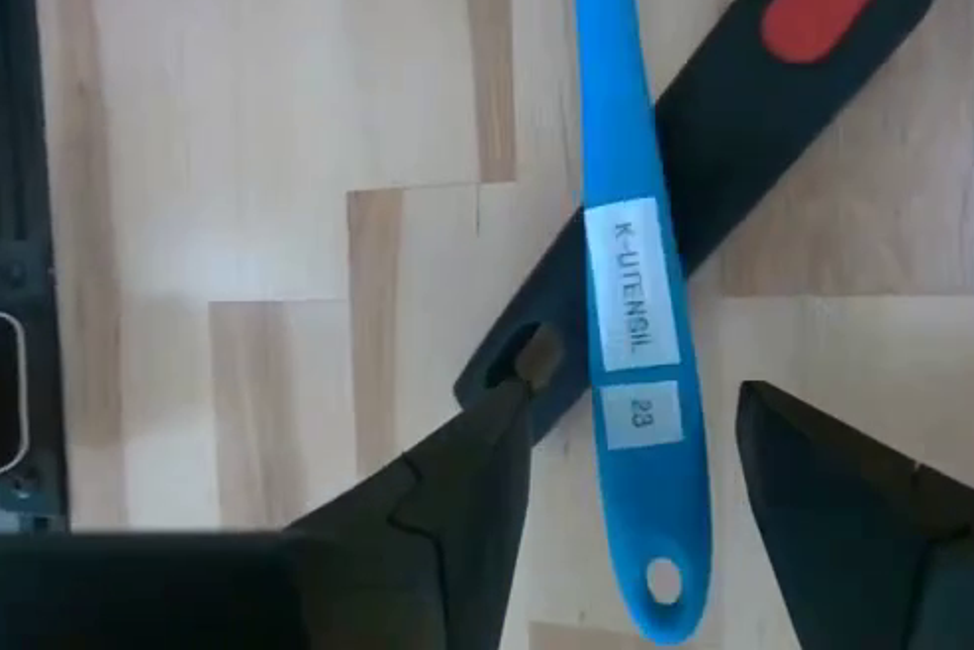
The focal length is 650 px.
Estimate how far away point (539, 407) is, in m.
0.128
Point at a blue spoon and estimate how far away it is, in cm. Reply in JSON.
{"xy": [648, 405], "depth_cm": 9.2}
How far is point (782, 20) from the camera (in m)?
0.103
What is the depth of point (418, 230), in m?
0.148
